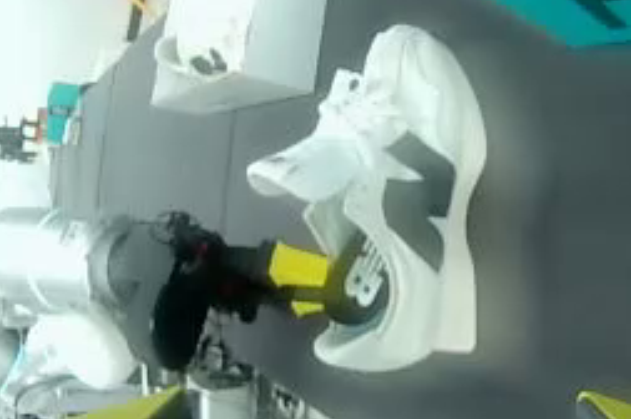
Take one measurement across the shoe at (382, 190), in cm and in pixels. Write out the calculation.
Real span: about 24.1 cm
Edges: (337, 73), (444, 350)
Apparent span = sqrt((444 - 337)^2 + (350 - 73)^2) = 297 px
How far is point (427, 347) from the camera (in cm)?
40.6
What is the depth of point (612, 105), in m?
0.335
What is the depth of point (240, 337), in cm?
73.4
